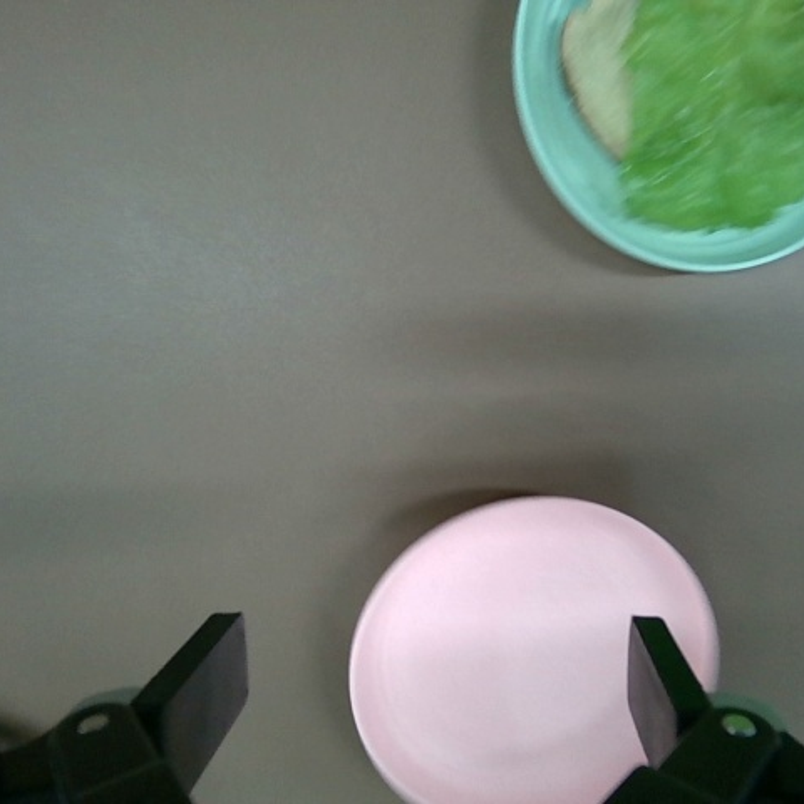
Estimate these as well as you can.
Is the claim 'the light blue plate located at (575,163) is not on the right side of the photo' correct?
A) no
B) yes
A)
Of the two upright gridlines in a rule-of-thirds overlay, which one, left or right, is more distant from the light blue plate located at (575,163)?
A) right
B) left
B)
